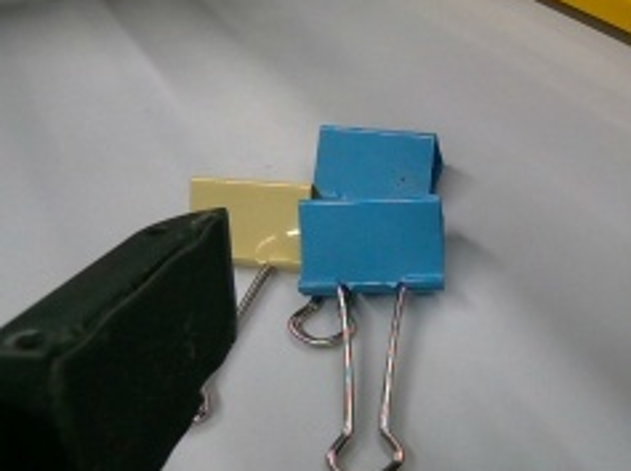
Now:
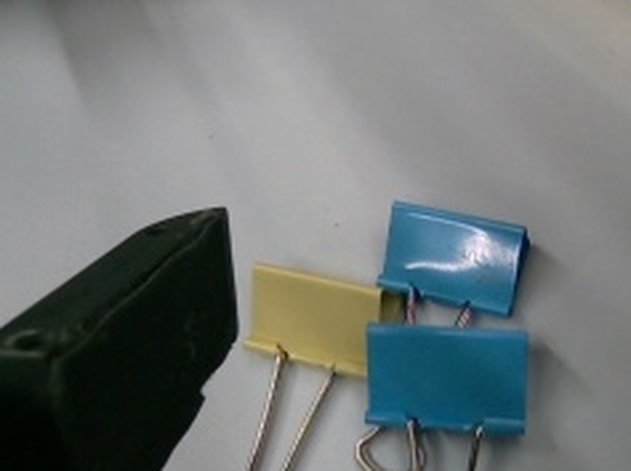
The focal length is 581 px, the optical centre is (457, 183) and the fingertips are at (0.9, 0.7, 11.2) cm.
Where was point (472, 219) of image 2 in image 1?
[390, 132]
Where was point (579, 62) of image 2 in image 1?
[479, 40]
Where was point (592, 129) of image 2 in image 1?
[493, 83]
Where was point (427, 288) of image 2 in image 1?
[353, 192]
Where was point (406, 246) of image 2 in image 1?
[333, 156]
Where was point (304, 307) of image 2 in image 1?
[240, 209]
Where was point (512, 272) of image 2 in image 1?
[428, 170]
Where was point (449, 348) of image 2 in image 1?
[373, 214]
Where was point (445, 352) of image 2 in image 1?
[370, 218]
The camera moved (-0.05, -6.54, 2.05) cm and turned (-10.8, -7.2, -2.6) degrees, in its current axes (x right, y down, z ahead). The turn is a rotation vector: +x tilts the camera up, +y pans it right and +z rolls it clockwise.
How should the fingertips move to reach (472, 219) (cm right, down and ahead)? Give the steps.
Same point in image 1: (390, 132)
Lens distortion: small
Without the rotation = (390, 132) rotated by (10.8, 7.2, 2.6) degrees = (467, 18)
Disparity in y = 18 - 219 = -201 px
Pixels from centre = 18 - 183 = -165 px
Depth = (focal length × move down - pixels from centre × move ahead) / disparity = (581 × (-6.54) - (-165) × 2.05) / (-201) = (-3799.74 - (-338.25)) / (-201) = -3461.49 / (-201) = 17.2 cm
Right of the camera = (x - centre x) × depth / focal length = (472 - 457) × 17.2 / 581 = 0.4 cm
Down from the camera = (y - centre y) × depth / focal length = (219 - 183) × 17.2 / 581 = 1.1 cm
From the fingertips = (right, down, depth) - fingertips = (0.4, 1.1, 17.2) - (0.9, 0.7, 11.2) = (-0.5, 0.4, 6.0) cm
Would the fingertips close on that exact spot? no
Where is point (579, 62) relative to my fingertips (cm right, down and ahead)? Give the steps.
Same point in image 1: (479, 40)
Lens distortion: small
Without the rotation = (479, 40) rotated by (10.8, 7.2, 2.6) degrees = (567, -83)
Disparity in y = -83 - 62 = -145 px
Pixels from centre = -83 - 183 = -266 px
Depth = (focal length × move down - pixels from centre × move ahead) / disparity = (581 × (-6.54) - (-266) × 2.05) / (-145) = (-3799.74 - (-545.3)) / (-145) = -3254.44 / (-145) = 22.4 cm
Right of the camera = (x - centre x) × depth / focal length = (579 - 457) × 22.4 / 581 = 4.7 cm
Down from the camera = (y - centre y) × depth / focal length = (62 - 183) × 22.4 / 581 = -4.7 cm
From the fingertips = (right, down, depth) - fingertips = (4.7, -4.7, 22.4) - (0.9, 0.7, 11.2) = (3.8, -5.4, 11.2) cm
Would the fingertips close on that exact spot? no
